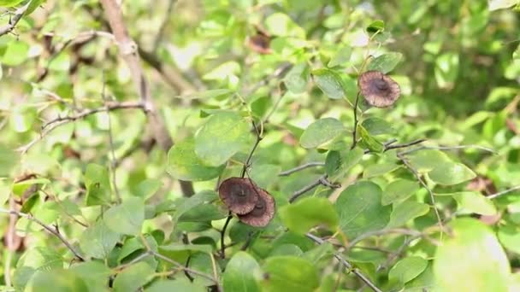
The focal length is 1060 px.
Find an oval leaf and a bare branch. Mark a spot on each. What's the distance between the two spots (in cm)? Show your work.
Oval leaf: at (189, 163), depth ≈ 62.0 cm
Bare branch: at (75, 117), depth ≈ 78.4 cm
Offset across the image ≈ 10.0 cm
Depth offset = 78.4 − 62.0 = 16.4 cm
Total distance = √(offset across the image² + depth offset²) = √(10.0² + 16.4²) = 19.2 cm
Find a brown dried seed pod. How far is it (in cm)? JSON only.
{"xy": [378, 89], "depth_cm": 60.1}
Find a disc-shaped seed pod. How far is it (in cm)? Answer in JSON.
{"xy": [260, 210], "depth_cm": 59.4}
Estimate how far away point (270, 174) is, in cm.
64.2
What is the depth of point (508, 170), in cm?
77.7
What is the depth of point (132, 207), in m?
0.583
